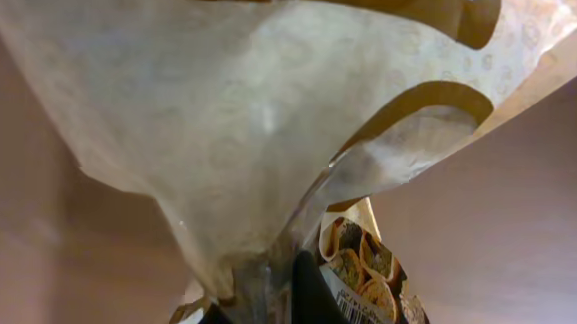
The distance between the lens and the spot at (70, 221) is 37.0 cm.
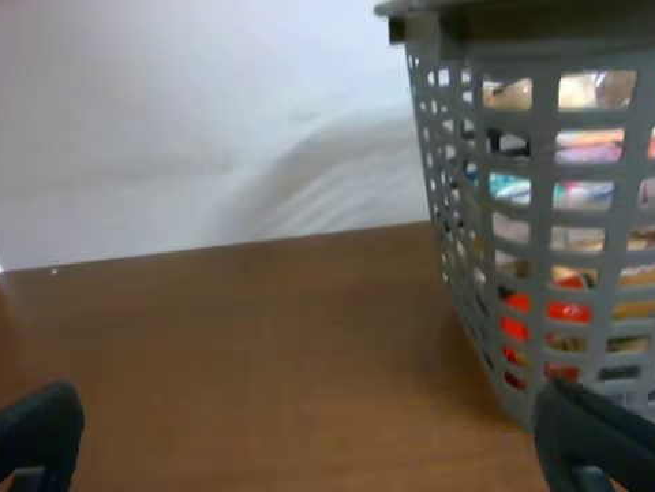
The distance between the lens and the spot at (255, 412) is 35.6 cm.
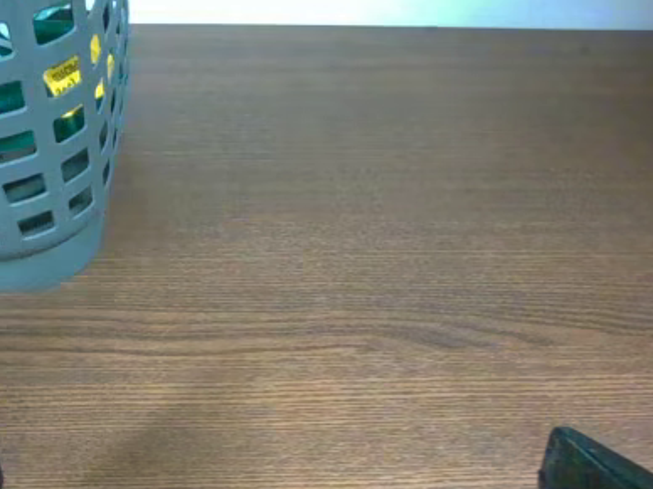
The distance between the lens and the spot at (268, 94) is 46.8 cm.
